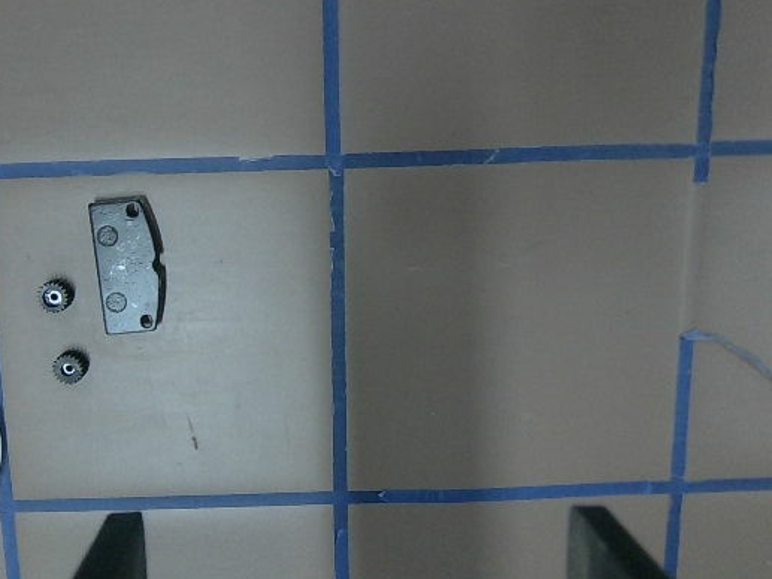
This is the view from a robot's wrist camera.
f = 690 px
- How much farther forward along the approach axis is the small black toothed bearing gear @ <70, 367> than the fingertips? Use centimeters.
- 31.3 centimeters.
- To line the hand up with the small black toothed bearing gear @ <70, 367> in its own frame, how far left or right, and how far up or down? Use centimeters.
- 17.1 centimeters to the left and 4.3 centimeters down.
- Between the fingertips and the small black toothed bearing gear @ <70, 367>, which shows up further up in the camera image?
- The small black toothed bearing gear @ <70, 367>.
